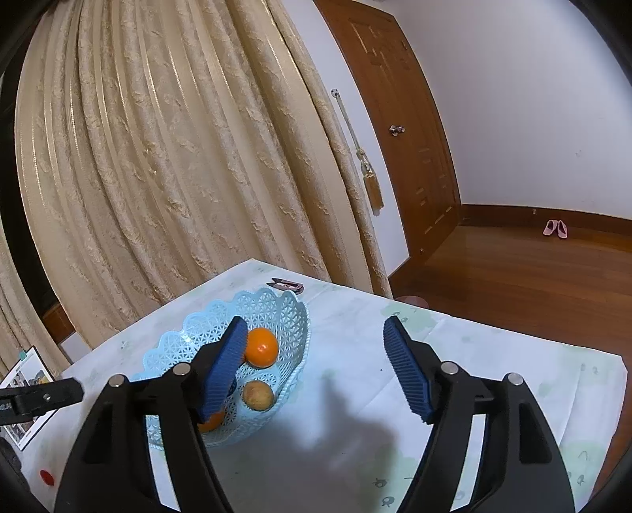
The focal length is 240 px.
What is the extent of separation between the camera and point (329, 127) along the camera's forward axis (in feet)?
2.735

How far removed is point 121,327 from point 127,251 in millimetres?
250

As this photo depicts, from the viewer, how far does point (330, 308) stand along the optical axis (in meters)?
0.299

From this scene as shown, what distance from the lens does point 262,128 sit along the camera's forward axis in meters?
0.733

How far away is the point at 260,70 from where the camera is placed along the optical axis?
2.334ft

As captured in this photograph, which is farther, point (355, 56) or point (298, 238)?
point (355, 56)

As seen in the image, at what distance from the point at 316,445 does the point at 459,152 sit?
7.580 feet

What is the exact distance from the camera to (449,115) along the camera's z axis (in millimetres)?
1601

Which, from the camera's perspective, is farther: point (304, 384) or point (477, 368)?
point (304, 384)

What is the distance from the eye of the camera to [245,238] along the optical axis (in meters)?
0.843

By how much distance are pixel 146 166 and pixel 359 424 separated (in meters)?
0.811

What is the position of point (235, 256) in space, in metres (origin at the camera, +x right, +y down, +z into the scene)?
(-0.277, -0.010, 0.841)

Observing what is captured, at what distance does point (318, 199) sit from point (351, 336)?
0.711 metres

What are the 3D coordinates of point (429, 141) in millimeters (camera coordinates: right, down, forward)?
(900, -907, 1568)

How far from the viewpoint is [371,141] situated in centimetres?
120.8

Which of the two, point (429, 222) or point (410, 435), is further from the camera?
point (429, 222)

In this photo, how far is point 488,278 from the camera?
1246mm
